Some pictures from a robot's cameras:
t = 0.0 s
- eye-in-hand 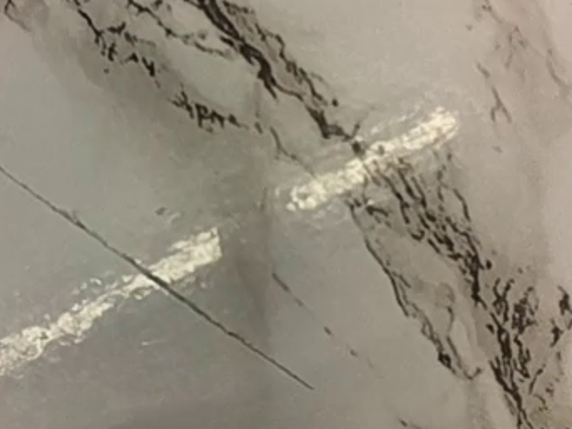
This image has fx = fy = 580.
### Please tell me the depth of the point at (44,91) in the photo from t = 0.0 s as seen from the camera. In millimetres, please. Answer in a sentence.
Seen from the camera, the point at (44,91) in the photo from t = 0.0 s lies at a depth of 102 mm.

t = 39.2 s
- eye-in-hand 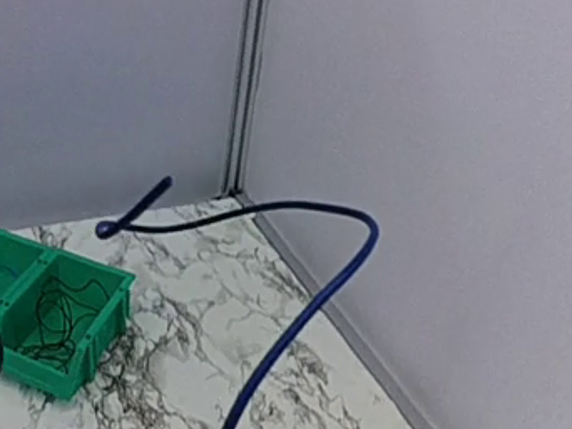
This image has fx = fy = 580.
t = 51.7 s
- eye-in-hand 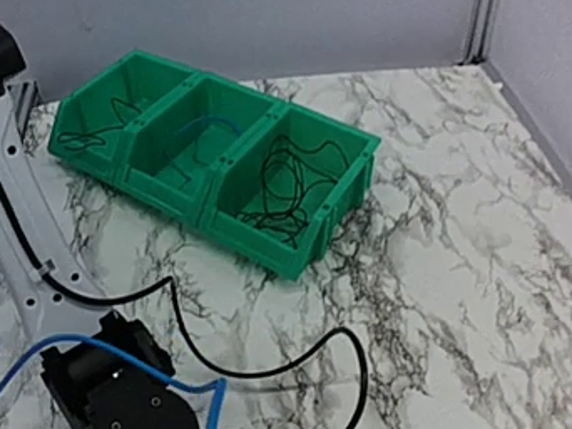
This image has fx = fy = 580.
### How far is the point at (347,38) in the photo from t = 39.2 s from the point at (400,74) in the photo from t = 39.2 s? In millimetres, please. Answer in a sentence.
distance from the point at (347,38) in the photo from t = 39.2 s to the point at (400,74) in the photo from t = 39.2 s is roughly 116 mm

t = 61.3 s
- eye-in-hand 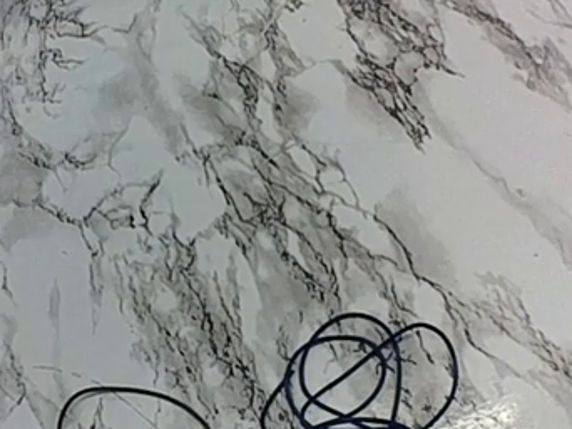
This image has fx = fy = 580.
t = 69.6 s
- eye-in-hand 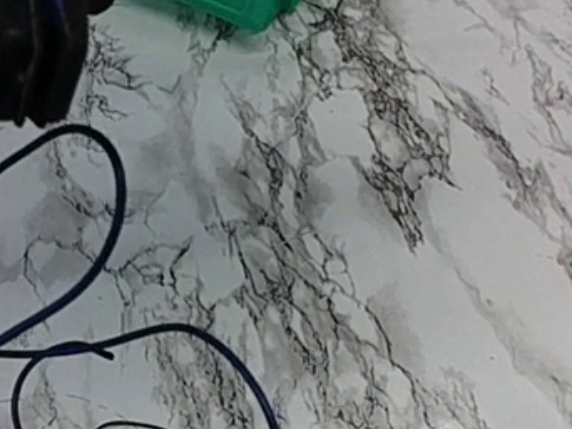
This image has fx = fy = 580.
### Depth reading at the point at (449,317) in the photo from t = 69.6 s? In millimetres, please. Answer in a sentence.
The scene depth at the point at (449,317) in the photo from t = 69.6 s is 323 mm.

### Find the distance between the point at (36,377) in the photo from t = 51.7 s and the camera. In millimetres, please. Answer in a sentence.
Along the camera's viewing axis, the point at (36,377) in the photo from t = 51.7 s is 494 mm out.

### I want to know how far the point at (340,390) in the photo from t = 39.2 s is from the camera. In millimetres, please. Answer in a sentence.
Looking through the camera, the point at (340,390) in the photo from t = 39.2 s is about 711 mm away.

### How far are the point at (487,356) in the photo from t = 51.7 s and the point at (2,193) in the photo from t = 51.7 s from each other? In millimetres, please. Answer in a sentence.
The distance of the point at (487,356) in the photo from t = 51.7 s from the point at (2,193) in the photo from t = 51.7 s is about 451 mm.

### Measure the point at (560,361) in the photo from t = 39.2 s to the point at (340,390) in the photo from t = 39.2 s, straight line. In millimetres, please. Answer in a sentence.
The estimated distance from the point at (340,390) in the photo from t = 39.2 s to the point at (560,361) in the photo from t = 39.2 s is 293 mm.

